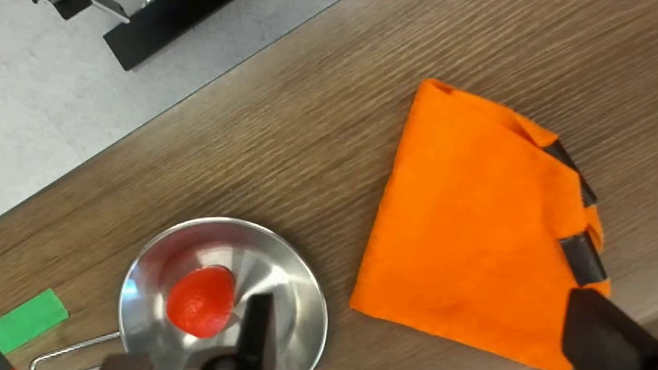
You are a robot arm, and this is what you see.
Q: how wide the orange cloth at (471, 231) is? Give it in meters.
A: 0.143 m
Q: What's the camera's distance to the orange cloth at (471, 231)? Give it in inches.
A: 14.2 in
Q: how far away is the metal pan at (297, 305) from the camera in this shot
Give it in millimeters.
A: 376 mm
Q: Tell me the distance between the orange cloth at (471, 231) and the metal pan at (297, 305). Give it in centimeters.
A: 13.0 cm
